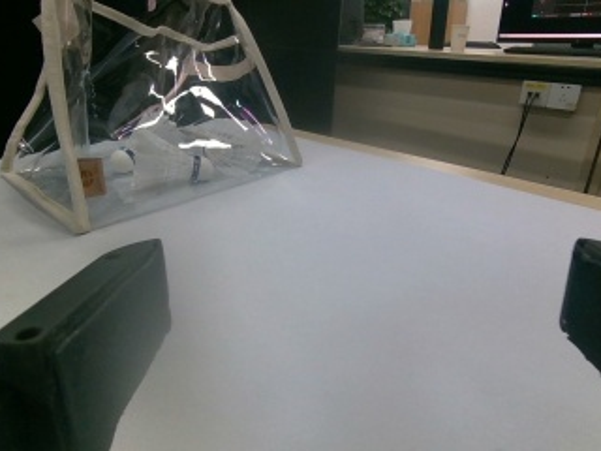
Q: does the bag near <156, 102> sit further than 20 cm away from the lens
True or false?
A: True.
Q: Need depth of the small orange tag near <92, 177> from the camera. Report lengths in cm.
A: Approximately 35.7 cm.
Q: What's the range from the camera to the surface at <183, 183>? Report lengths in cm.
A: I'd estimate 42.7 cm.
